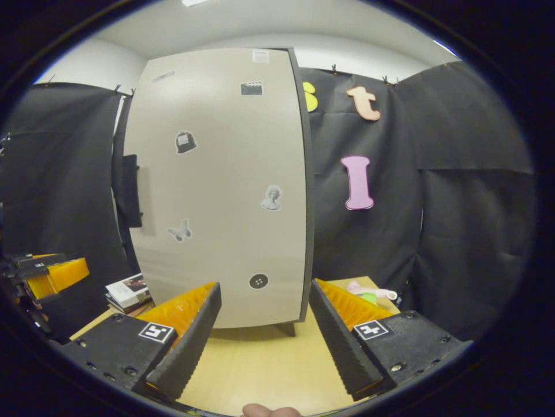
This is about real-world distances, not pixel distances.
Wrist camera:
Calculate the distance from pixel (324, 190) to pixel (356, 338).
That's roughly 81.0 cm.

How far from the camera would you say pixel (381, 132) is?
Depth: 81.3 cm.

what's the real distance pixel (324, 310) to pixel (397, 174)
Approximately 96.2 cm.

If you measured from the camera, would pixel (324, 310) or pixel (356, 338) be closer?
It's pixel (356, 338).

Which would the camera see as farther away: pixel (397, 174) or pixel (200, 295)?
Pixel (397, 174) is further away.

